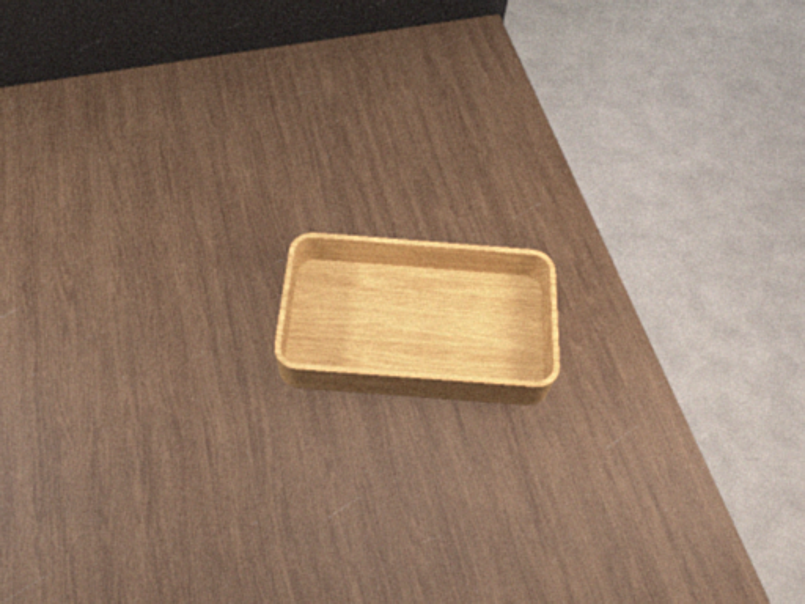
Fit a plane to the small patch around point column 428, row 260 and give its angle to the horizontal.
89 deg
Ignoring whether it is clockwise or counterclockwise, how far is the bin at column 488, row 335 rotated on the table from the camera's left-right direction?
3 deg
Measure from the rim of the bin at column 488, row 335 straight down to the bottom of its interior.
5.4 cm
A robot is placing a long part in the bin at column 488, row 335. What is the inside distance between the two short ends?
32.9 cm
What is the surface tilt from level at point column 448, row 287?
0 deg
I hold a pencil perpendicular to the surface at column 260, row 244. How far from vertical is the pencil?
0 deg
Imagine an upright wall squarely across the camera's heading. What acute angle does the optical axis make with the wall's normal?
61 deg
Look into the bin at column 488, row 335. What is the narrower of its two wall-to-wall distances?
18.0 cm
